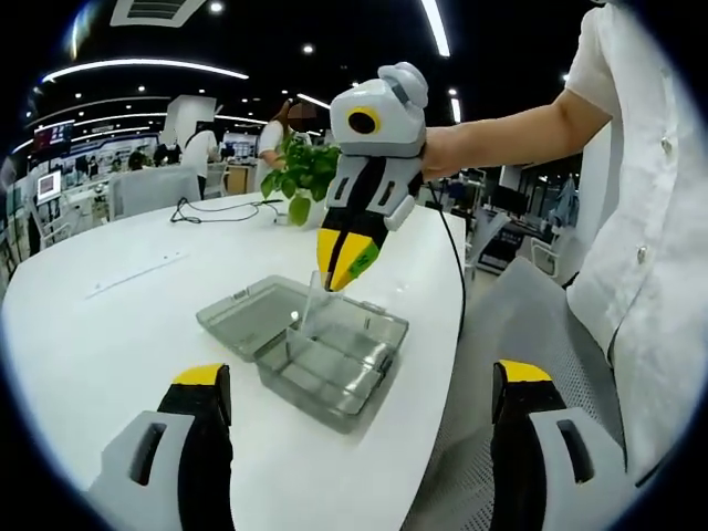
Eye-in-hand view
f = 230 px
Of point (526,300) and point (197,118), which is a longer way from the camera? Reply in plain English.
That's point (197,118).
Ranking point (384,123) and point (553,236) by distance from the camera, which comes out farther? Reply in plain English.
That would be point (553,236).
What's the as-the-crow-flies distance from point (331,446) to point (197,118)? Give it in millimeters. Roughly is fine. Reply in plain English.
~5906 mm
